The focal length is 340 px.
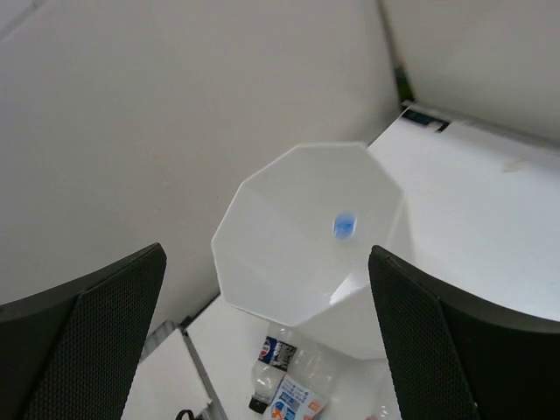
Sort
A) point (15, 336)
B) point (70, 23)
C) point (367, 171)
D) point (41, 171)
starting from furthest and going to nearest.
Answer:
point (41, 171) > point (70, 23) > point (367, 171) > point (15, 336)

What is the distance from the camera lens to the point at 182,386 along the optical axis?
0.660m

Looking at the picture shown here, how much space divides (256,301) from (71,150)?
13.47 inches

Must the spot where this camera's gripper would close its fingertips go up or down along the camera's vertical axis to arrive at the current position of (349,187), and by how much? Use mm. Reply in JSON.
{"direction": "up", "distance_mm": 51}

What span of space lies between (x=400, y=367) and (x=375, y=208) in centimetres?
31.8

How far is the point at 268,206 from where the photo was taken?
1.483 ft

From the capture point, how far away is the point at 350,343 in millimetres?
397

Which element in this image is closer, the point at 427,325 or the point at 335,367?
the point at 427,325

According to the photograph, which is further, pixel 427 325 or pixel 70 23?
pixel 70 23

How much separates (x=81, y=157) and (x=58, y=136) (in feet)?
0.136

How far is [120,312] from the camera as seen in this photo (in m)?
0.112

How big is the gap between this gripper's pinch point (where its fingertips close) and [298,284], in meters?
0.376

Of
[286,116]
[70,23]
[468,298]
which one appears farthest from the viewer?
[286,116]

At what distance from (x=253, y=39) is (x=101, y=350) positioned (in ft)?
1.785

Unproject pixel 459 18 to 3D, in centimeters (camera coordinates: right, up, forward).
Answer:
(27.8, 30.4, 52.3)

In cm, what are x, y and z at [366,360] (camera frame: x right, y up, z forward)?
(13.2, -22.2, 52.3)

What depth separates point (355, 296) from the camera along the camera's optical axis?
28.7cm

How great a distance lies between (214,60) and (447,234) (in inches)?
18.48

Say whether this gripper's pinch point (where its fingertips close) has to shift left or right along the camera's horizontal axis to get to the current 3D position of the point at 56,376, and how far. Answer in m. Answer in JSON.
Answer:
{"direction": "left", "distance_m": 0.047}

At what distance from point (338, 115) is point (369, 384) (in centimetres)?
51.0

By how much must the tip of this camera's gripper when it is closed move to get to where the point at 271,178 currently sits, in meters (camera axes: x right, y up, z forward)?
(-0.005, 0.064, 0.291)

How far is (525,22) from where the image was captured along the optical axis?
1.486 ft

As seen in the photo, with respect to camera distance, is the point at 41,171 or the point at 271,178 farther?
the point at 41,171

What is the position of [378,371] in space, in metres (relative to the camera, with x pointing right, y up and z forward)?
(0.147, -0.233, 0.509)

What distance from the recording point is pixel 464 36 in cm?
54.2

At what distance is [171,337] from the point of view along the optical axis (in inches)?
28.99

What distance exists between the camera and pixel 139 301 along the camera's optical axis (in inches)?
5.00
